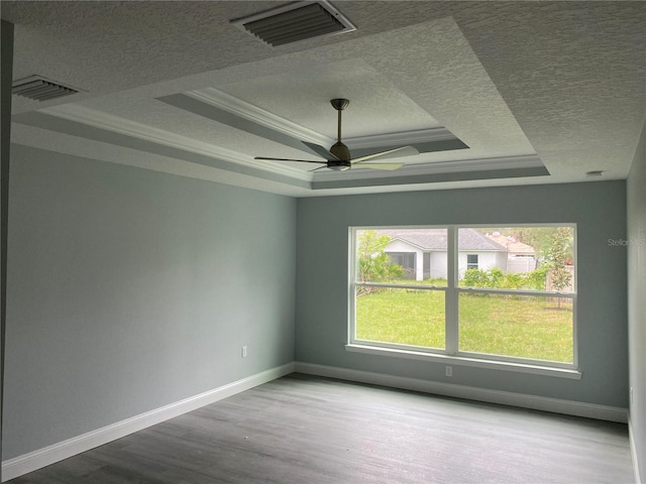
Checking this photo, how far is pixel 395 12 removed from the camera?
142 centimetres

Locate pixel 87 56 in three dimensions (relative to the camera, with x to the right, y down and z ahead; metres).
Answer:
(-0.87, -0.68, 1.82)

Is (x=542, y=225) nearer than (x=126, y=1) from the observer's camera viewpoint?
No

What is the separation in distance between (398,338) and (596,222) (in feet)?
7.89

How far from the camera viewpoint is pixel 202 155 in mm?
4105

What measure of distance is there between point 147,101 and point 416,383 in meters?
4.08

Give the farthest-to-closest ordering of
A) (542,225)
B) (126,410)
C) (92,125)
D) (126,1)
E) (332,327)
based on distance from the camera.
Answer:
(332,327) > (542,225) > (126,410) > (92,125) > (126,1)

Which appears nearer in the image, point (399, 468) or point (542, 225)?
point (399, 468)

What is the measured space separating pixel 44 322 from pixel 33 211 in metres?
0.78

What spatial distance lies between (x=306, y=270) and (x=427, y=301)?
159cm

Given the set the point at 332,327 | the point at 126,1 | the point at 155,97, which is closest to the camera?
the point at 126,1

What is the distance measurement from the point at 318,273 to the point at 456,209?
188 cm

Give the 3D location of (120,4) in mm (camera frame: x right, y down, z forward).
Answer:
(-574, -674, 1408)

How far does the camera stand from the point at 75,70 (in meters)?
1.97

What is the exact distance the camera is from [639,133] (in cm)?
269

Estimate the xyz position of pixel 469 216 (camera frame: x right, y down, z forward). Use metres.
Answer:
(1.56, -0.27, 5.26)

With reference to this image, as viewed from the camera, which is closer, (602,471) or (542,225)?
(602,471)

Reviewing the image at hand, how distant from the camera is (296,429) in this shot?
14.0 feet

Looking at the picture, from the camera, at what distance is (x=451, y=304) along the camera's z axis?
5.42 metres

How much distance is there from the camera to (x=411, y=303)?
5.70 metres

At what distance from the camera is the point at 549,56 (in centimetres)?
167

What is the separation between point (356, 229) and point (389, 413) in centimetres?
227

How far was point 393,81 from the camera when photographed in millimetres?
2342
